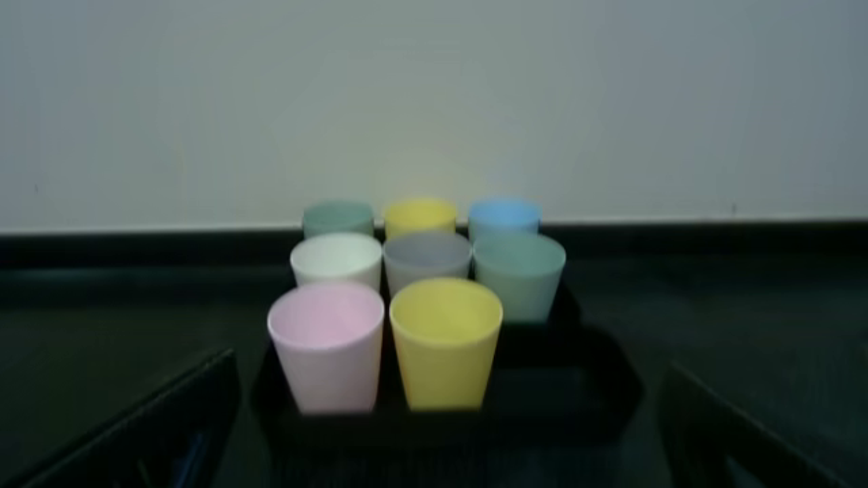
Could you tell me the width of the pink cup near (x=327, y=316)? Round it.
Answer:
About 0.06 m.
Looking at the picture, what's the actual width of the yellow cup near (x=444, y=311)? Round it.
Answer:
Looks like 0.06 m.
What is the distance between the camera and the yellow cup near (x=444, y=311)? Round it.
Answer:
Its depth is about 0.32 m.
Calculate the distance from the pink cup near (x=327, y=316) to the tray near (x=564, y=387). Round it.
Answer:
I get 0.19 m.
